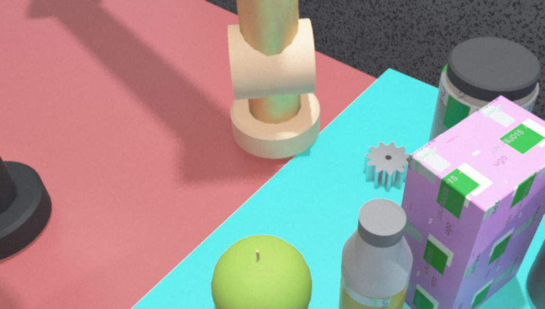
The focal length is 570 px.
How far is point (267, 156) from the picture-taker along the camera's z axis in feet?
1.959

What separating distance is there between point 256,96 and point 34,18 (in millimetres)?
450

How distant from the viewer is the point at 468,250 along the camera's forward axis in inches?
14.62

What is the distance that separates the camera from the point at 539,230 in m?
0.522

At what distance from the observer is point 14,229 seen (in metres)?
0.519

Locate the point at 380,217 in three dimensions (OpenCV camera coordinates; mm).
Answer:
(68, 40, 362)

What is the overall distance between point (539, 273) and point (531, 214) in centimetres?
7.0

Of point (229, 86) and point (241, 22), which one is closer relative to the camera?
point (241, 22)

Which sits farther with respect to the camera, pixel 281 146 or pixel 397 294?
pixel 281 146

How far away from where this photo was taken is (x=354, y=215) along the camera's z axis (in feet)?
1.789

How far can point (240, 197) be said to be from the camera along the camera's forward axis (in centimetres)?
57.2

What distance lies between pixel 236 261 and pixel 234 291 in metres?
0.023

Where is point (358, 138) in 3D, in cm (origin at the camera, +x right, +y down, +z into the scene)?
(9.3, -1.7, 61.8)

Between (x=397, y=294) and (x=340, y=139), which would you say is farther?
(x=340, y=139)

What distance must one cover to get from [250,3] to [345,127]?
0.642 feet

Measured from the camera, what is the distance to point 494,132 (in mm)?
384

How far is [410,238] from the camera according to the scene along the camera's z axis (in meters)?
0.423
